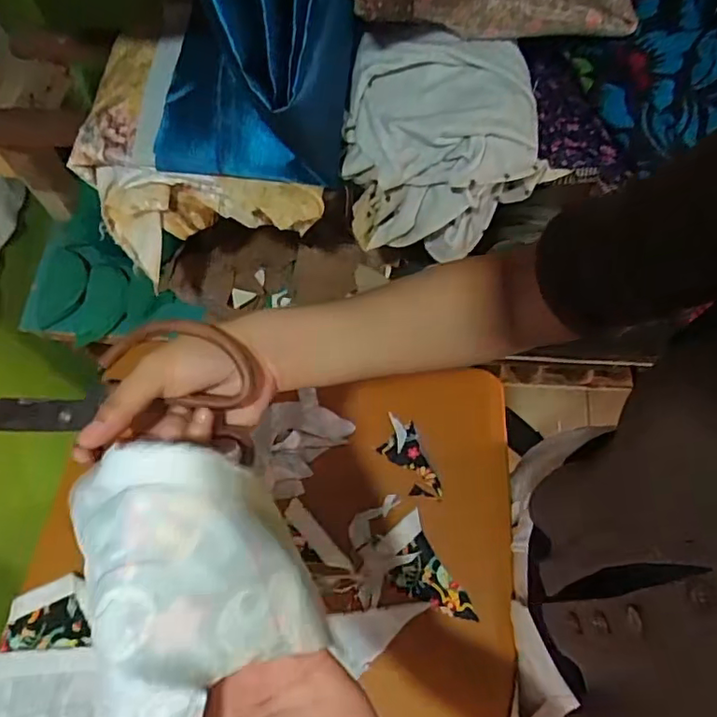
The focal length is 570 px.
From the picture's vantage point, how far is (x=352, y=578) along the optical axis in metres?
0.558

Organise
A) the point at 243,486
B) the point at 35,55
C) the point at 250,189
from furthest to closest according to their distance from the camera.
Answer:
the point at 35,55 > the point at 250,189 > the point at 243,486

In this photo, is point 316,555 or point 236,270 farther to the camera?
point 236,270

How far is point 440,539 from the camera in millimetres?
568

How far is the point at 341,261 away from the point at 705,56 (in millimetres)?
467

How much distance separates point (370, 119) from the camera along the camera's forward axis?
1.744 feet

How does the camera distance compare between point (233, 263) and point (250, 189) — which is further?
point (233, 263)

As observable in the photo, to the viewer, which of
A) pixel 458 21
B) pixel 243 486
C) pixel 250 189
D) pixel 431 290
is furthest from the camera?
pixel 250 189

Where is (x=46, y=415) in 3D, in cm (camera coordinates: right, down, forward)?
(-18.4, 3.4, 33.5)

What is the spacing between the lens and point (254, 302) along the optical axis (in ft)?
2.630

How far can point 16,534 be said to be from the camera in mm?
893

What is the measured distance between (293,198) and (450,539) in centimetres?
37.2

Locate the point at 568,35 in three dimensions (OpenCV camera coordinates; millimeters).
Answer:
(194, -300, 527)

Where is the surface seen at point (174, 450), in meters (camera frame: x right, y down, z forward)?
(-0.085, 0.042, 0.262)

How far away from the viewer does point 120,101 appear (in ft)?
1.833

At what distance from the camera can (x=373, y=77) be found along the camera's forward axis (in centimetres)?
52.4

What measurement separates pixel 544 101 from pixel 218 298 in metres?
0.480

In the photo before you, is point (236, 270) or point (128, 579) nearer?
point (128, 579)

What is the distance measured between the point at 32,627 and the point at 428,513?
0.406m

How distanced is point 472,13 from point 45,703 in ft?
2.396

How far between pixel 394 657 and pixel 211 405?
13.60 inches

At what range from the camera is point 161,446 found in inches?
10.30

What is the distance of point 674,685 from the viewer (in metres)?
0.244
